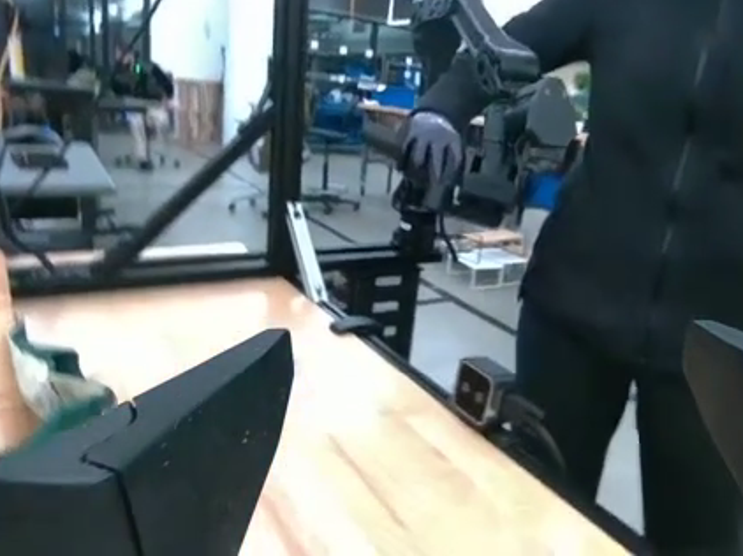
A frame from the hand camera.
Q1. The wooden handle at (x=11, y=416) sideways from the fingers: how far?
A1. 7.6 inches to the left.

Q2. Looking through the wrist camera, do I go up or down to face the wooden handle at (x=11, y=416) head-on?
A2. Down.

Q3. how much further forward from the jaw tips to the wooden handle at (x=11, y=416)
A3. 4.2 inches.

